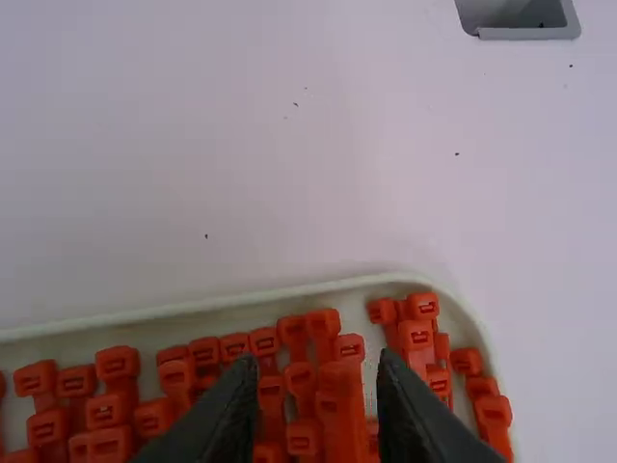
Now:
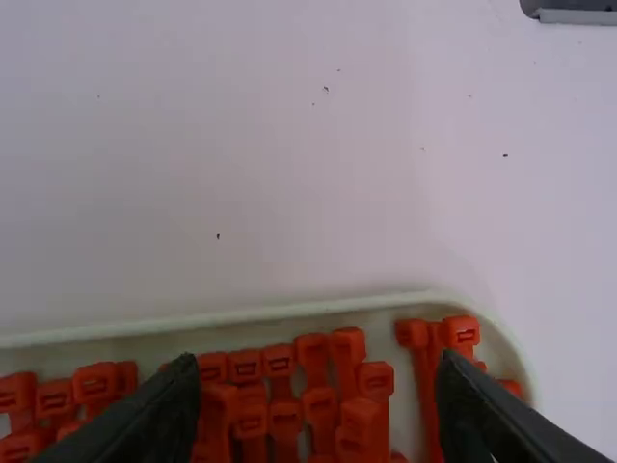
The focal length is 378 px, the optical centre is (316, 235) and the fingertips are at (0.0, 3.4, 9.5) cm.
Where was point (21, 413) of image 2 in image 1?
[44, 395]
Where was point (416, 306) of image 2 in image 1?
[384, 285]
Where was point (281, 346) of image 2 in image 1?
[265, 328]
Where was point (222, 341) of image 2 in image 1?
[214, 327]
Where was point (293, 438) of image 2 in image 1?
[277, 406]
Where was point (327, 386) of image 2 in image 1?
[306, 361]
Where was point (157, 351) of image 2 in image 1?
[160, 336]
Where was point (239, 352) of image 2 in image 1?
[229, 336]
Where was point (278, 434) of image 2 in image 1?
[264, 404]
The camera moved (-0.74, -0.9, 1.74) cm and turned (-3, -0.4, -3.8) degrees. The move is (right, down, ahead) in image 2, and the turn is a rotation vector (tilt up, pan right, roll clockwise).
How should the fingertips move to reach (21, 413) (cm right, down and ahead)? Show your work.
Match in image 1: (44, 395)
Lens distortion: small
With the camera's turn undone = (44, 395) rotated by (3, 0.4, 3.8) degrees = (44, 354)
Disparity in y = 354 - 413 = -59 px
Pixels from centre = 354 - 235 = 119 px
Depth = (focal length * move down - pixels from centre * move ahead) / disparity = (378 * (-0.9) - 119 * 1.74) / (-59) = (-340.2 - 207.06) / (-59) = -547.26 / (-59) = 9.3 cm
Right of the camera = (x - centre x) * depth / focal length = (21 - 316) * 9.3 / 378 = -7.3 cm
Down from the camera = (y - centre y) * depth / focal length = (413 - 235) * 9.3 / 378 = 4.4 cm
From the fingertips = (right, down, depth) - fingertips = (-7.3, 4.4, 9.3) - (0.0, 3.4, 9.5) = (-7.3, 1.0, -0.2) cm
Between the fingers? no
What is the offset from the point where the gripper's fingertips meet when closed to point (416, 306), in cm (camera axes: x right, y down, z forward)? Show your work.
Match in image 1: (384, 285)
Lens distortion: small
With the camera's turn undone = (384, 285) rotated by (3, 0.4, 3.8) degrees = (384, 269)
Disparity in y = 269 - 306 = -37 px
Pixels from centre = 269 - 235 = 34 px
Depth = (focal length * move down - pixels from centre * move ahead) / disparity = (378 * (-0.9) - 34 * 1.74) / (-37) = (-340.2 - 59.16) / (-37) = -399.36 / (-37) = 10.8 cm
Right of the camera = (x - centre x) * depth / focal length = (416 - 316) * 10.8 / 378 = 2.9 cm
Down from the camera = (y - centre y) * depth / focal length = (306 - 235) * 10.8 / 378 = 2.0 cm
From the fingertips = (right, down, depth) - fingertips = (2.9, 2.0, 10.8) - (0.0, 3.4, 9.5) = (2.9, -1.4, 1.3) cm
Between the fingers? no
